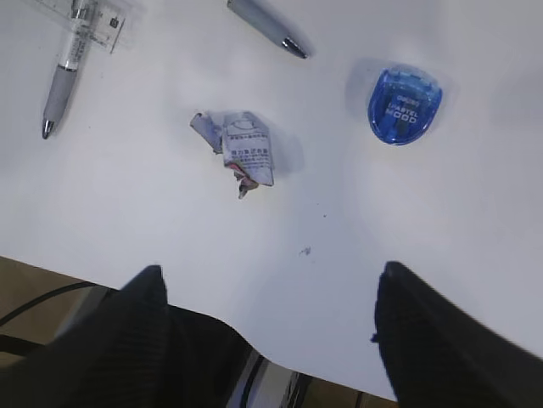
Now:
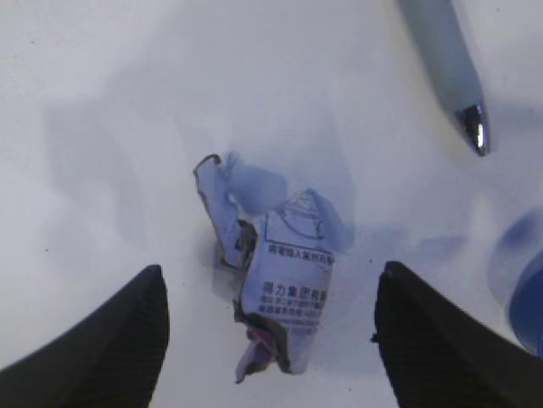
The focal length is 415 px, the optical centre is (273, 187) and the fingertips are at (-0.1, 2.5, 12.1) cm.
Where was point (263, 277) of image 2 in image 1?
[230, 149]
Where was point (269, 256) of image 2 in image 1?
[231, 141]
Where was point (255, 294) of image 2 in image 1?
[228, 156]
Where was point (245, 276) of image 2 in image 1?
[222, 151]
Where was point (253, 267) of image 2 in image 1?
[224, 147]
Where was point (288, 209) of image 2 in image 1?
[236, 121]
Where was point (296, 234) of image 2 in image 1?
[242, 129]
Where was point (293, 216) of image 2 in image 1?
[239, 122]
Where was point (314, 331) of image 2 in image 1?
[265, 165]
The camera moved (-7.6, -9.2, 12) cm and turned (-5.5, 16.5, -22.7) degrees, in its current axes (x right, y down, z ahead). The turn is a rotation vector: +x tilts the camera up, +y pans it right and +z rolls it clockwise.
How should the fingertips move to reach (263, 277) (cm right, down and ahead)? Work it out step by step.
Same point in image 1: (230, 149)
Lens distortion: small
Without the rotation = (230, 149) rotated by (5.5, -16.5, 22.7) degrees = (132, 65)
Parallax in y = 65 - 277 = -212 px
Pixels from centre = 65 - 187 = -122 px
Depth = (focal length * move down - pixels from centre * move ahead) / parallax = (415 * (-9.2) - (-122) * 12) / (-212) = (-3818 - (-1464)) / (-212) = -2354 / (-212) = 11.1 cm
Right of the camera = (x - centre x) * depth / focal length = (263 - 273) * 11.1 / 415 = -0.3 cm
Down from the camera = (y - centre y) * depth / focal length = (277 - 187) * 11.1 / 415 = 2.4 cm
From the fingertips = (right, down, depth) - fingertips = (-0.3, 2.4, 11.1) - (-0.1, 2.5, 12.1) = (-0.2, -0.1, -1.0) cm
Between the fingers? yes
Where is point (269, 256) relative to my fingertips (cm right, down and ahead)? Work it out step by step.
Same point in image 1: (231, 141)
Lens distortion: small
Without the rotation = (231, 141) rotated by (5.5, -16.5, 22.7) degrees = (136, 58)
Parallax in y = 58 - 256 = -198 px
Pixels from centre = 58 - 187 = -129 px
Depth = (focal length * move down - pixels from centre * move ahead) / parallax = (415 * (-9.2) - (-129) * 12) / (-198) = (-3818 - (-1548)) / (-198) = -2270 / (-198) = 11.5 cm
Right of the camera = (x - centre x) * depth / focal length = (269 - 273) * 11.5 / 415 = -0.1 cm
Down from the camera = (y - centre y) * depth / focal length = (256 - 187) * 11.5 / 415 = 1.9 cm
From the fingertips = (right, down, depth) - fingertips = (-0.1, 1.9, 11.5) - (-0.1, 2.5, 12.1) = (0.0, -0.6, -0.6) cm
Between the fingers? yes
